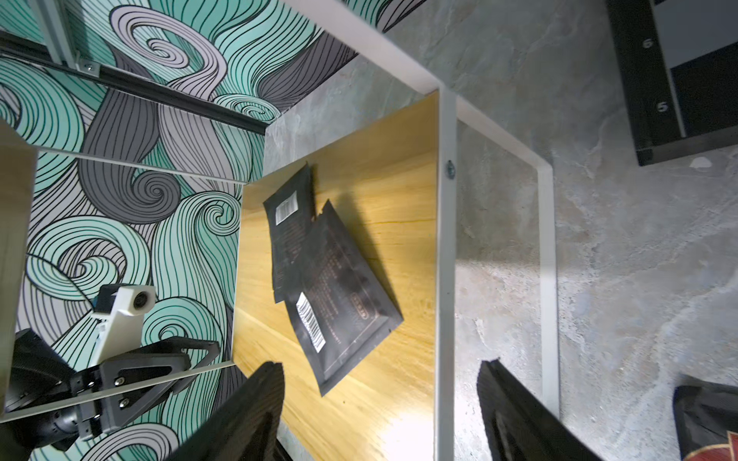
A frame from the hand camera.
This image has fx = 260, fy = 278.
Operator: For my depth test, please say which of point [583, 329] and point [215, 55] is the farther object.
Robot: point [215, 55]
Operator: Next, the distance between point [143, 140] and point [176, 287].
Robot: approximately 33.9 cm
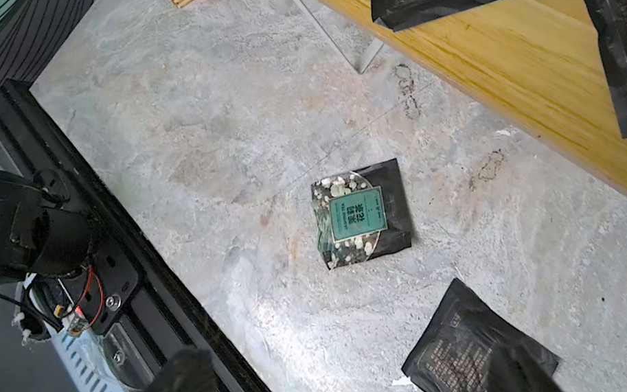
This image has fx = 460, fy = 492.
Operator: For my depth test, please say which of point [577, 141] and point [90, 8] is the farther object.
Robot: point [90, 8]
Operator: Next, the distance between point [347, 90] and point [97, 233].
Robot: approximately 31.1 cm
